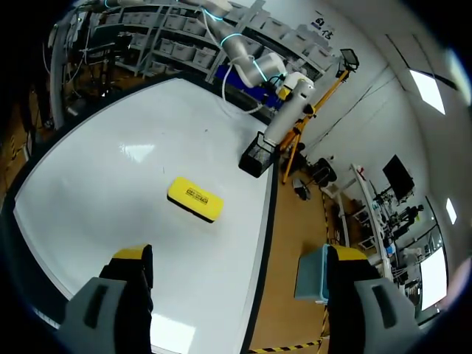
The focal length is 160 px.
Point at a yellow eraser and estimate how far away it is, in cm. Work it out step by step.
Position in the image: (202, 203)
Edge pixels: (170, 185), (220, 213)
Size in the image = √((220 - 170)² + (213 - 185)²) = 57 px
Actual size ≈ 11.2 cm
Distance from the camera = focal length × actual size / size in the image = 160 × 11.2 / 57 = 31.4 cm
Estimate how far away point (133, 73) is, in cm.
170.9
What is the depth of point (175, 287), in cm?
19.4
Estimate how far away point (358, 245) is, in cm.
221.2
